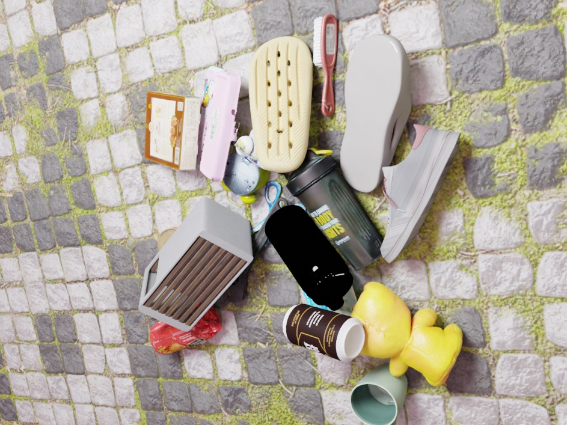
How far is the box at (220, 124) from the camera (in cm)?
104.9
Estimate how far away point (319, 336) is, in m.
0.878
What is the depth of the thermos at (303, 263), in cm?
95.6
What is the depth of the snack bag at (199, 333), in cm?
118.8
